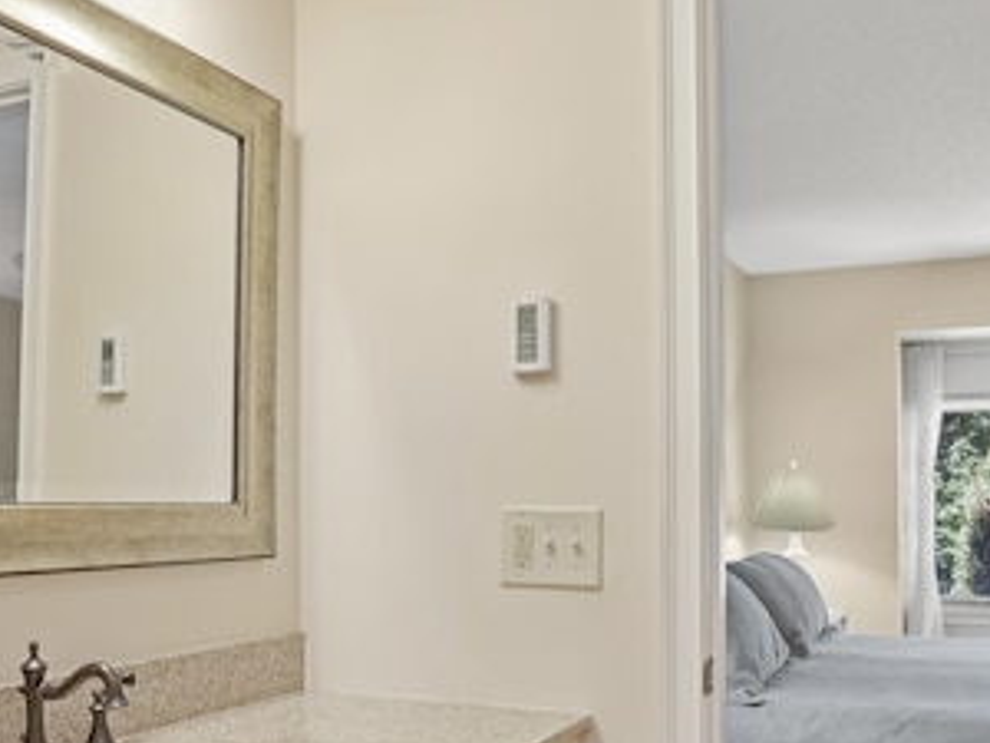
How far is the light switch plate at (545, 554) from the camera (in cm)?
166.7
